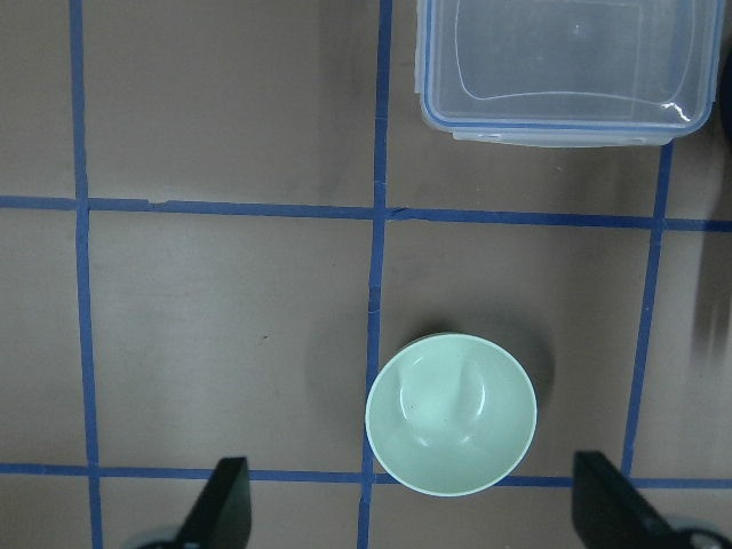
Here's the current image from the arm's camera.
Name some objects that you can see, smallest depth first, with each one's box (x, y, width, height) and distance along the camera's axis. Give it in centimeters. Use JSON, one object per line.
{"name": "clear plastic container", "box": [415, 0, 309, 146], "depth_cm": 36.4}
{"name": "light green bowl", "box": [366, 334, 170, 162], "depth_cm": 46.9}

